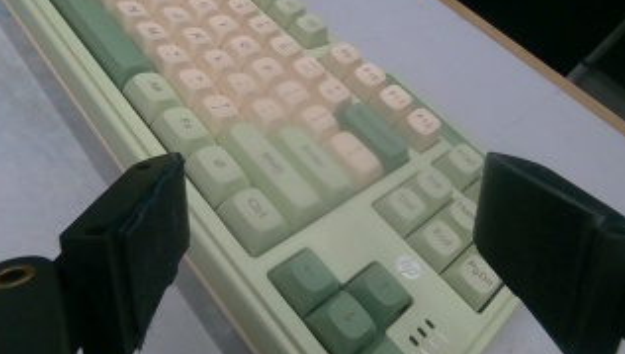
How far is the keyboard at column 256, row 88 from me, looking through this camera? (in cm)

19.6 cm

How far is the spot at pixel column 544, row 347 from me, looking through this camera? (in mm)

198 mm

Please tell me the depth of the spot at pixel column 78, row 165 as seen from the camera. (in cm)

17.1 cm

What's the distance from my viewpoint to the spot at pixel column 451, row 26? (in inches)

16.4 in

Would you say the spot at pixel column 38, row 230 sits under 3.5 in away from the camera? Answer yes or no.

no

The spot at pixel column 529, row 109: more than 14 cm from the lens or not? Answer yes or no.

yes

